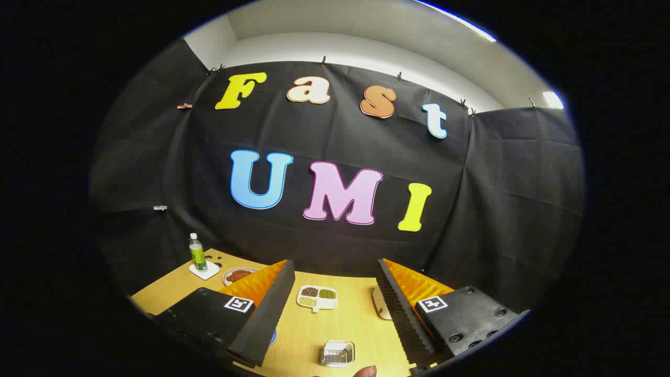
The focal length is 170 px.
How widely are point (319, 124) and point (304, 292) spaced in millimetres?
859

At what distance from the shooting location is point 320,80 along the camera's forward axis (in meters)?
0.719

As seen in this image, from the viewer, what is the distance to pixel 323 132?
0.761m

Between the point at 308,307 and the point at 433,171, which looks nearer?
the point at 308,307

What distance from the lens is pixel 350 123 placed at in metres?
0.769

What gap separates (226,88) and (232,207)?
829 millimetres

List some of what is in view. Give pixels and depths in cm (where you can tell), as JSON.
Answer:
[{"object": "booth wall", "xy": [497, 210]}, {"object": "white coaster", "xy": [205, 270], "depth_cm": 51.6}]

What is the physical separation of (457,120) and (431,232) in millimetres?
852

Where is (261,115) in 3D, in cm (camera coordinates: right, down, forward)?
(-39.5, -46.1, 71.7)

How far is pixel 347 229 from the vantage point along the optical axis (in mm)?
831

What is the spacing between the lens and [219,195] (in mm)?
745

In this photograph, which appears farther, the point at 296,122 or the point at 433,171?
the point at 433,171

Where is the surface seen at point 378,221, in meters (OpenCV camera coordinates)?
(0.198, 0.150, 0.844)

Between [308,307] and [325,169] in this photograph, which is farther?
[325,169]

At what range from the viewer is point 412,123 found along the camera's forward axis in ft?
2.631

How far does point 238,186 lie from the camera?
0.747 meters

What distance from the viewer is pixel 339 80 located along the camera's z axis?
28.86 inches

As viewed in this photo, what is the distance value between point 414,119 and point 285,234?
980 mm
